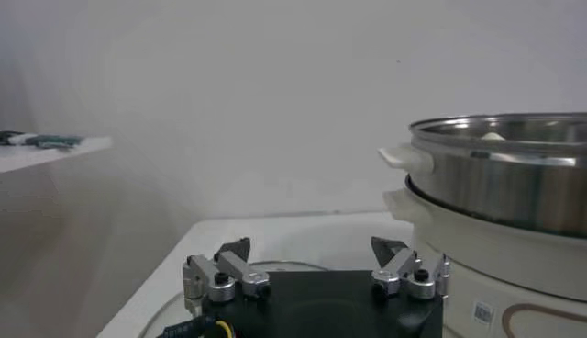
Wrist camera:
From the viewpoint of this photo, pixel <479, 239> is 0.279m away.
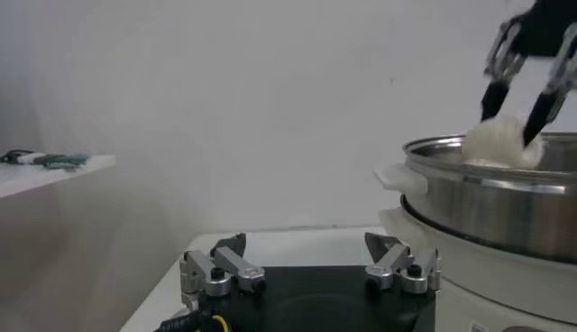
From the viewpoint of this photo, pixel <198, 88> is 0.660m away.
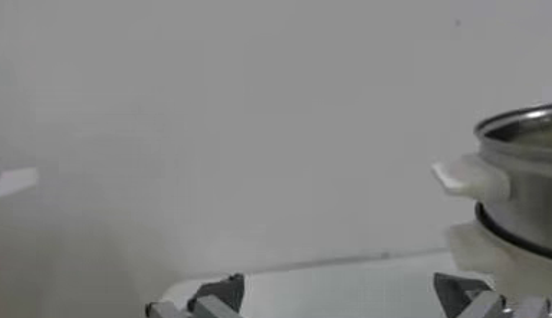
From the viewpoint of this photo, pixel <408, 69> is 0.660m away.
